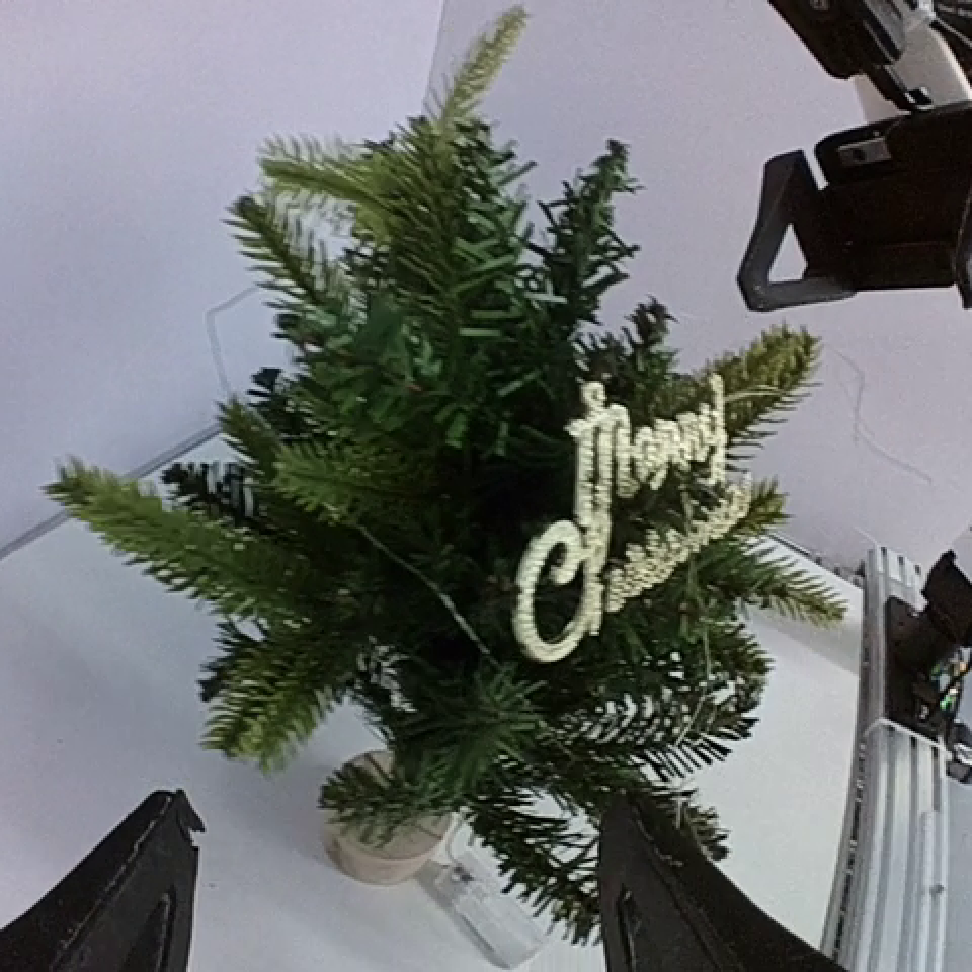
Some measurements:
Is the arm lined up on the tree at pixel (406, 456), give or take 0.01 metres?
No

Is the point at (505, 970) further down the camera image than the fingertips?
Yes

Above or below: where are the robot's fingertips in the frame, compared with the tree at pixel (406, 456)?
Below

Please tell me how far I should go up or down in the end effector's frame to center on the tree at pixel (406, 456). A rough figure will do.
2 centimetres up

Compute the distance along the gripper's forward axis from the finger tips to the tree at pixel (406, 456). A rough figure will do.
9 centimetres

